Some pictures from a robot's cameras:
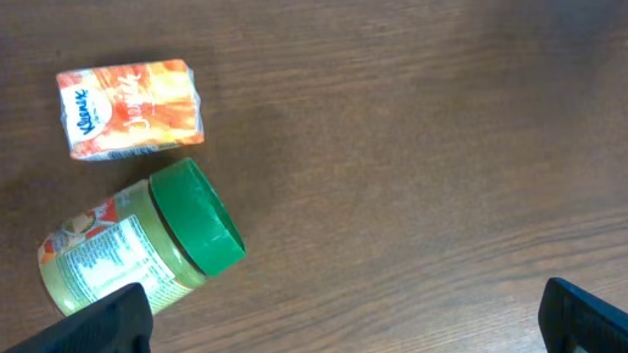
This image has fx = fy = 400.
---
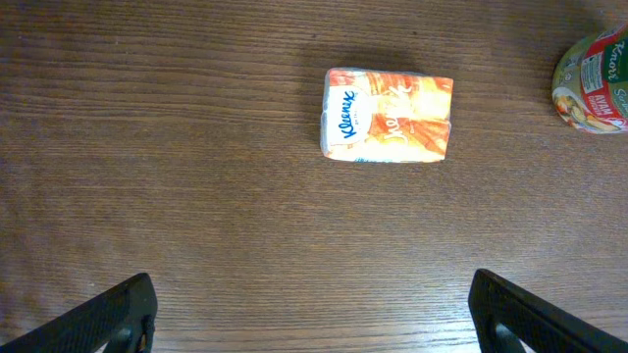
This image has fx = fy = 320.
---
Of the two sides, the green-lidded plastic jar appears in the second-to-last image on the left.
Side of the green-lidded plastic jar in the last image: right.
